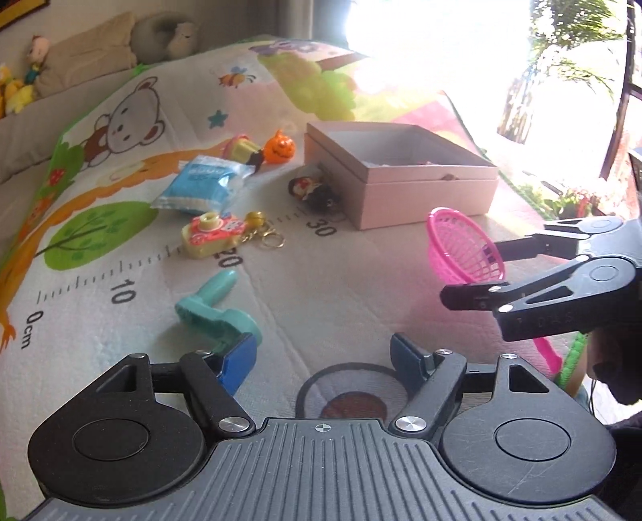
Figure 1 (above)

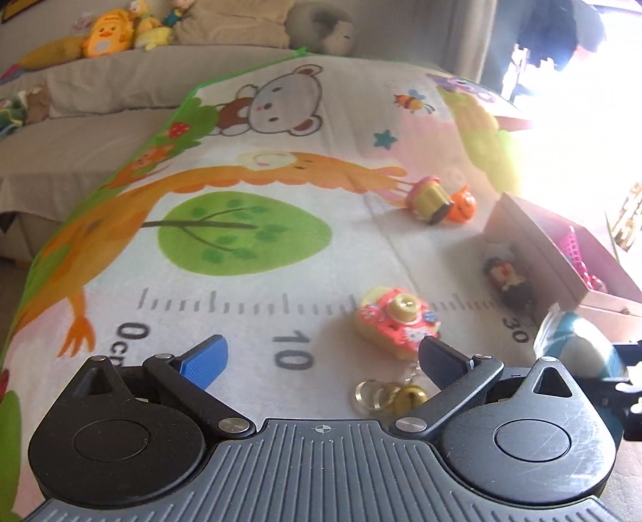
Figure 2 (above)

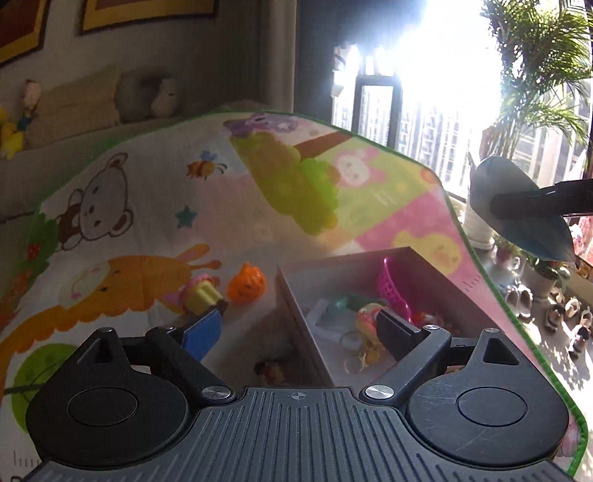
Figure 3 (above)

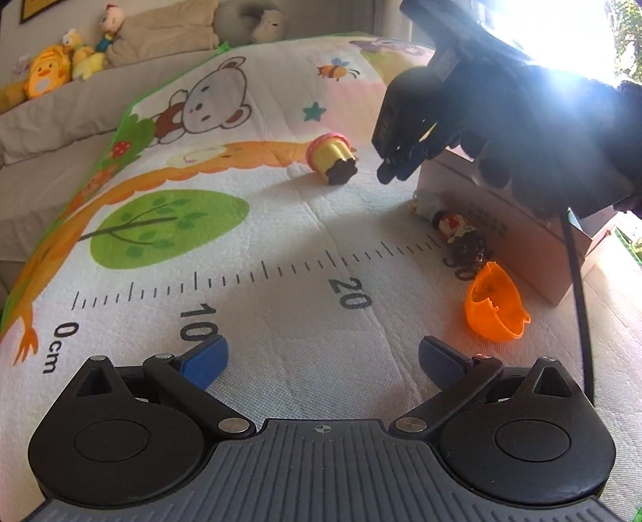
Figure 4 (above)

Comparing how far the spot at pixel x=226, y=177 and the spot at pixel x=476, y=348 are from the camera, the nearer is the spot at pixel x=476, y=348.
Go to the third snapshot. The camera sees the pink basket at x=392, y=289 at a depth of 13 inches.
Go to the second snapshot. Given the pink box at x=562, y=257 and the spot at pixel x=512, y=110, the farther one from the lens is the spot at pixel x=512, y=110.
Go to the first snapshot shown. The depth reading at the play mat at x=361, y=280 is 10 inches.
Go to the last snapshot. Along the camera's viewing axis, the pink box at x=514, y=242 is 9 inches out.
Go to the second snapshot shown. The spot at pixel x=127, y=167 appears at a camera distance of 21 inches.
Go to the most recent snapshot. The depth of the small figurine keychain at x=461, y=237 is 9 inches.
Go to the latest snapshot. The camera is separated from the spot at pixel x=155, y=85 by 34 inches.
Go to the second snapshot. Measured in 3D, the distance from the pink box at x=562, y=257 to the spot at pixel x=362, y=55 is 50 inches.
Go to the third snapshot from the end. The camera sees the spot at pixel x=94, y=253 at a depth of 8 inches.
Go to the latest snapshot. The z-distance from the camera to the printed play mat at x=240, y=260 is 9 inches.
